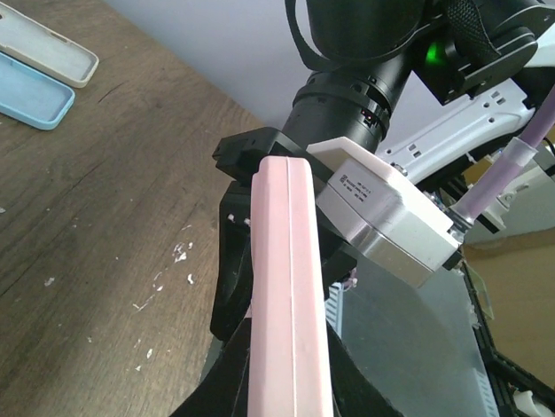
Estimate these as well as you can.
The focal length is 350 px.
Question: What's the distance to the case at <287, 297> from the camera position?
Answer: Around 6.7 cm.

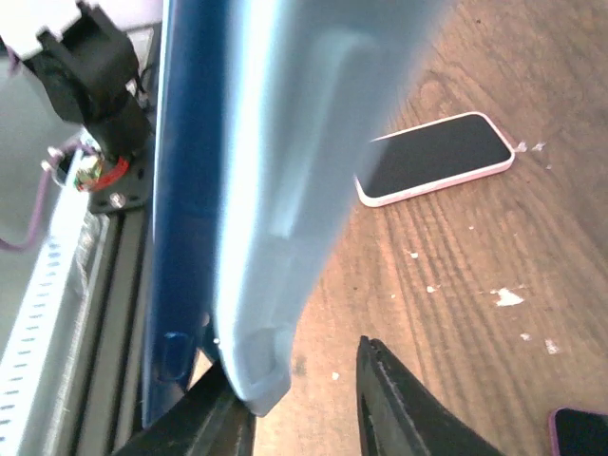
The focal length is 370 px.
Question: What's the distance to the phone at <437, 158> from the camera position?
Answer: Around 35.6 cm.

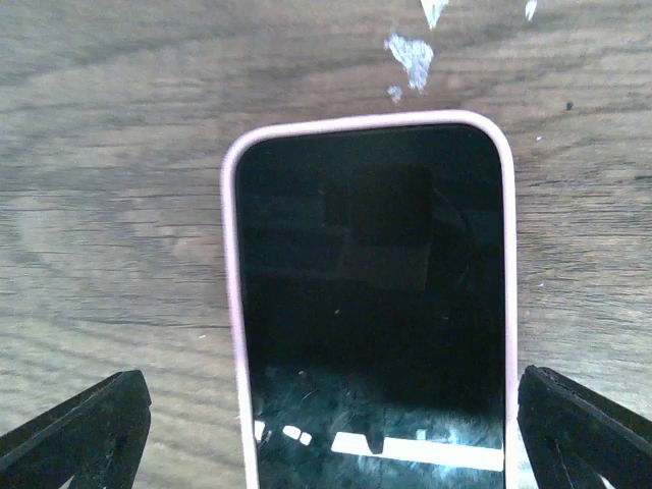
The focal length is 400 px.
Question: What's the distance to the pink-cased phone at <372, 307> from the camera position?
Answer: Around 10.8 cm.

